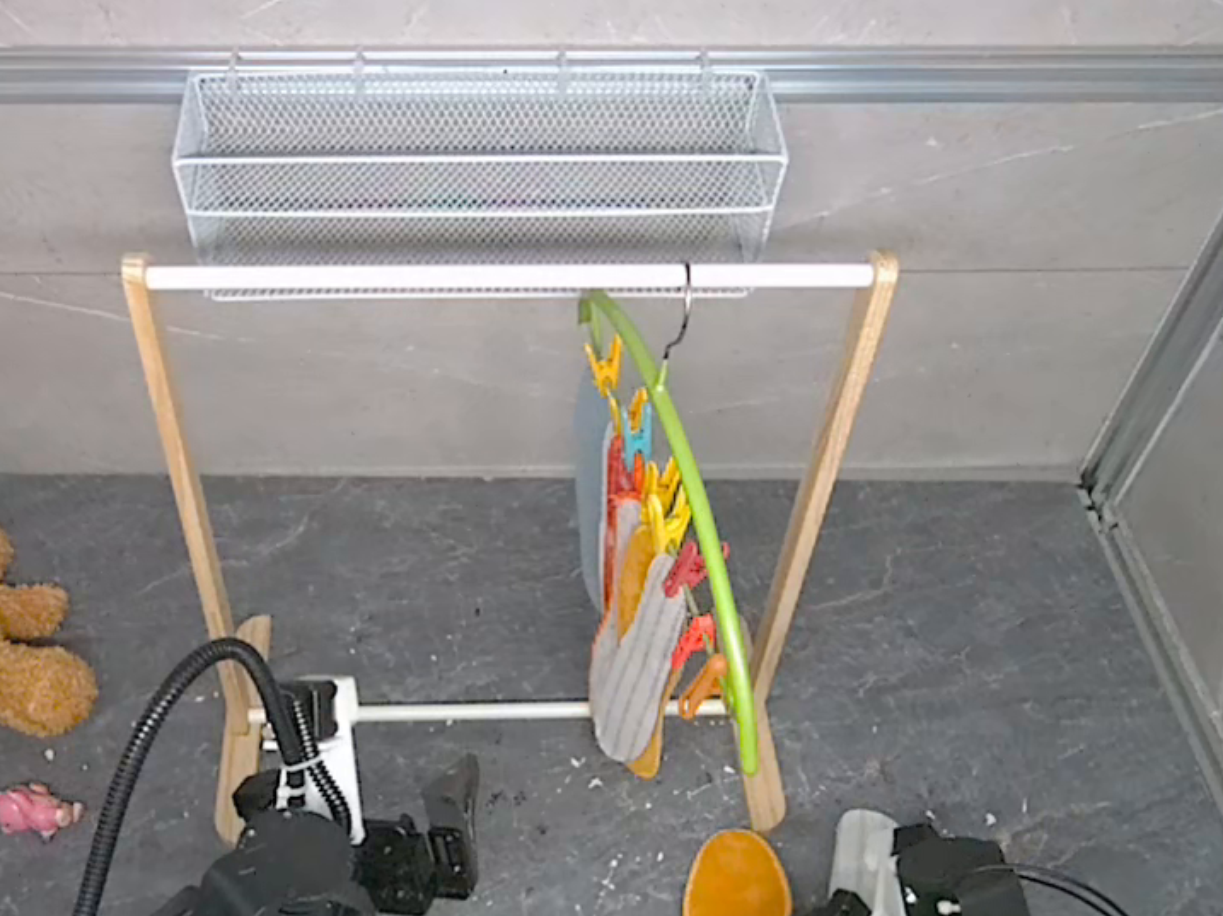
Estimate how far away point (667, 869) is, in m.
0.965
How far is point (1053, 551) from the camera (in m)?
1.186
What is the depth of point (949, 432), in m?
1.234
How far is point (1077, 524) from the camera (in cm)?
122.2
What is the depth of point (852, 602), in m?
1.144
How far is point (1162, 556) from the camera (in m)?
1.213
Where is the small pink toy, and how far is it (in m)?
(29, 809), 0.965 m
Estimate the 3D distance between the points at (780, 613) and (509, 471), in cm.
40.0
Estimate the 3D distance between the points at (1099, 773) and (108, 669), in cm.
84.5
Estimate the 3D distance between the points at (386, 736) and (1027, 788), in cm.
52.9
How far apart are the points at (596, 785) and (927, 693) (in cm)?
30.8
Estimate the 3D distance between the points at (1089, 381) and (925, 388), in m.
0.154
